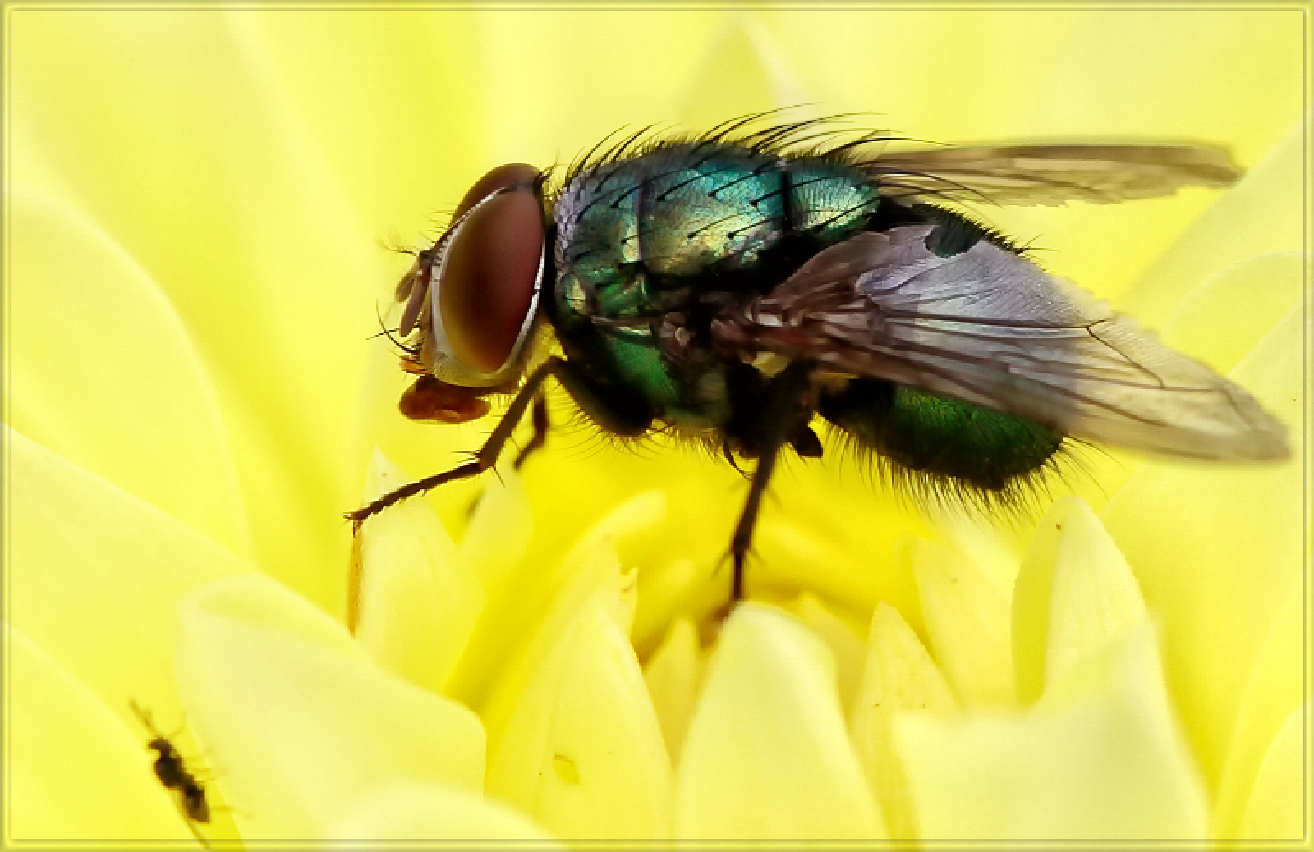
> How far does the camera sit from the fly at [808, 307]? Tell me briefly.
Close to 24 mm.
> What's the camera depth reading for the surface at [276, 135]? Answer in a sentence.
The depth is 25 mm.
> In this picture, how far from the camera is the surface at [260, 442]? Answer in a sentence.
The depth is 26 mm.
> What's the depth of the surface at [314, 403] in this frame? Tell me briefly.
Maybe 26 mm.
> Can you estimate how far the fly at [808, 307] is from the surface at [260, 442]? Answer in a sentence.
I get 7 mm.
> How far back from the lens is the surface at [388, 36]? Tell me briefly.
Looks like 29 mm.
